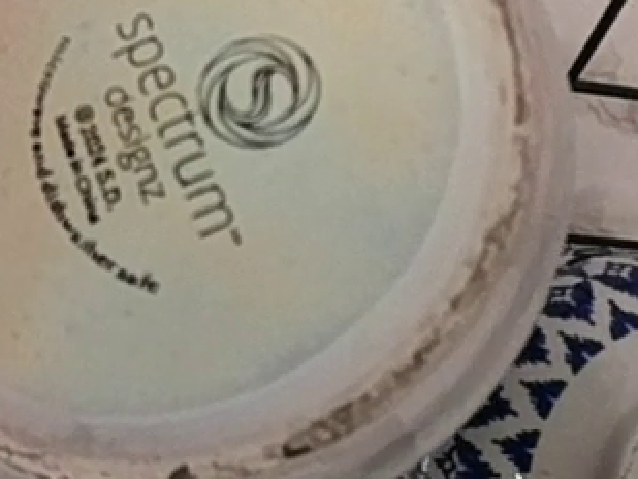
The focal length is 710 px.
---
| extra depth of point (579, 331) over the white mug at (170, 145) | 74 mm |
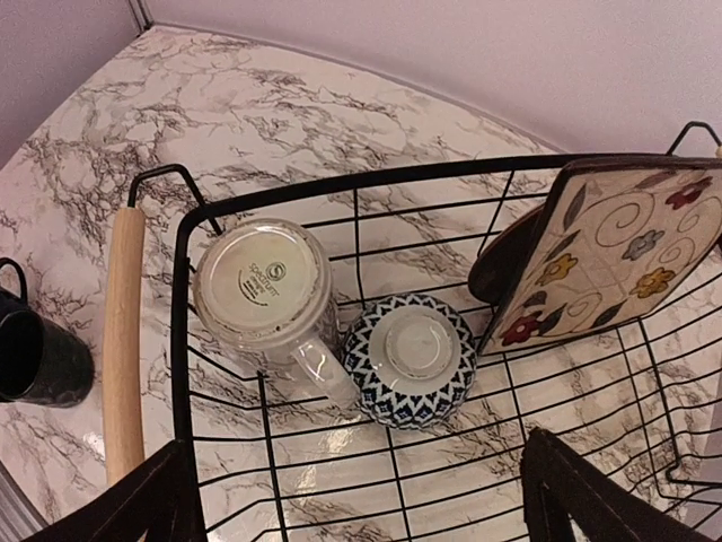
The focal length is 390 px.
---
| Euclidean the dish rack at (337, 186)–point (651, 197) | 199 mm |
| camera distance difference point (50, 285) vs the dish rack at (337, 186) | 138 mm |
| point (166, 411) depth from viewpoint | 323 mm |
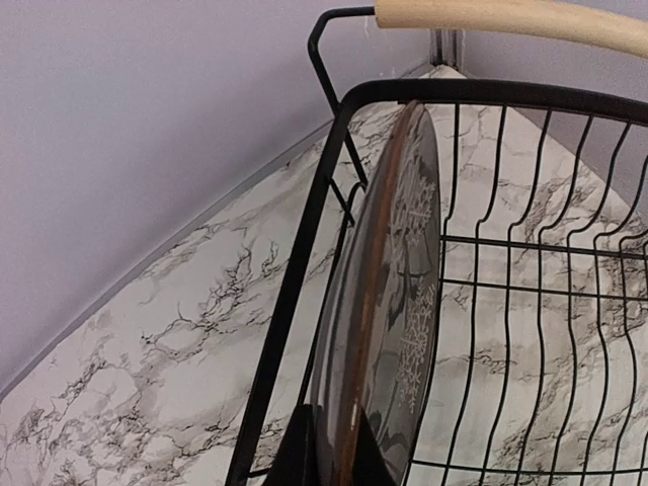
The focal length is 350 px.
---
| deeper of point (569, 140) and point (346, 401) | Point (569, 140) |
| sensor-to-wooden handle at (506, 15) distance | 114 mm |
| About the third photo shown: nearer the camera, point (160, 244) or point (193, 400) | Point (193, 400) |
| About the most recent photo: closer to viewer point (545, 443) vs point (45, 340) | Point (545, 443) |
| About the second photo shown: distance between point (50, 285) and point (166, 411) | 235 mm |
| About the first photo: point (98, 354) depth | 61 mm |
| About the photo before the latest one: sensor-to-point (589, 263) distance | 240 mm |
